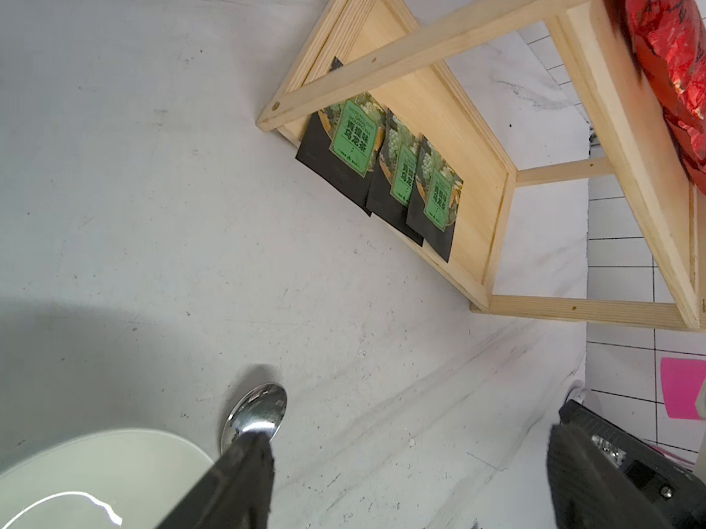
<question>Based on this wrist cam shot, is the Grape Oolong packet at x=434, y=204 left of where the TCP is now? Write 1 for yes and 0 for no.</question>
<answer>0</answer>
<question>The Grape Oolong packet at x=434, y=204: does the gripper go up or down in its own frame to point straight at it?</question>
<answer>down</answer>
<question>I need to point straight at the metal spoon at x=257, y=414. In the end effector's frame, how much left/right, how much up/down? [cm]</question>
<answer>left: 8.4 / down: 12.3</answer>
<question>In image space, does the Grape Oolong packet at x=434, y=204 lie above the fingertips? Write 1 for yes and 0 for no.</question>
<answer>1</answer>
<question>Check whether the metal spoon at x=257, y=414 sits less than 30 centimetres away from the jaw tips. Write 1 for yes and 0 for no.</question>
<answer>1</answer>
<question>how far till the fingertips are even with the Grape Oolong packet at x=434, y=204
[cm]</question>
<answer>29.7</answer>
